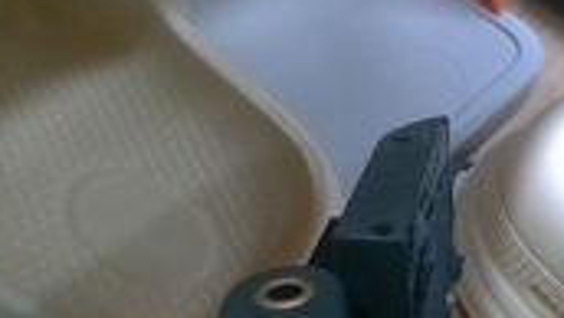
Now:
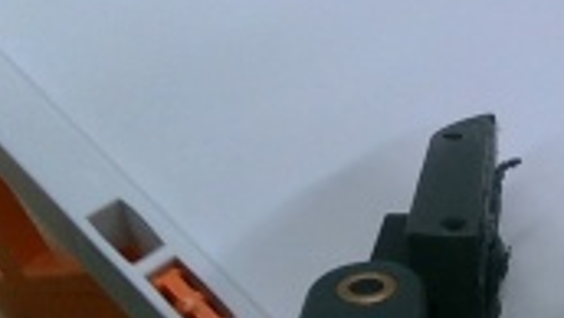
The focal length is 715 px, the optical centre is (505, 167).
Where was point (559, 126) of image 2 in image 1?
out of view
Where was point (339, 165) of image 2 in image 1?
out of view
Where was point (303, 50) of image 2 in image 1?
out of view
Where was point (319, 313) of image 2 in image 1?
on the gripper
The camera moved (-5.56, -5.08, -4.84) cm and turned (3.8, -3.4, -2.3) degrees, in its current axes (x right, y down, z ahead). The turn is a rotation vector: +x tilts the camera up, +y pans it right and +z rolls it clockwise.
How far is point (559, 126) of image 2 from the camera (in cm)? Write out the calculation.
Same point in image 1: out of view, so can't triangulate
Depth by eye: about 12.3 cm
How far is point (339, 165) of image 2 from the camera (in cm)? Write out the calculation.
Same point in image 1: out of view, so can't triangulate
Depth by eye: about 10.2 cm
